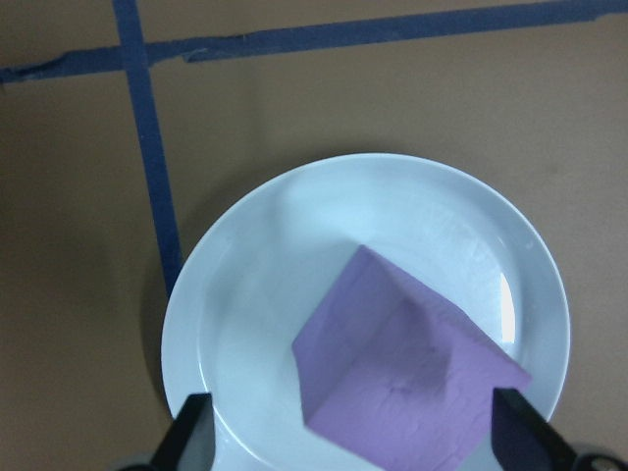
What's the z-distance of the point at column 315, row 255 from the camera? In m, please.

Its depth is about 0.212 meters.

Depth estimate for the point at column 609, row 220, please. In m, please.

Estimated at 0.221 meters.

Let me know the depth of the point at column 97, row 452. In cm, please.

Depth: 22.9 centimeters.

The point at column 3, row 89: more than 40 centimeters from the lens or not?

No

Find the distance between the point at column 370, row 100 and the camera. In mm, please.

Looks like 203 millimeters.

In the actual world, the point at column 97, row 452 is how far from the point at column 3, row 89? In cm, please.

About 17.8 centimeters apart.

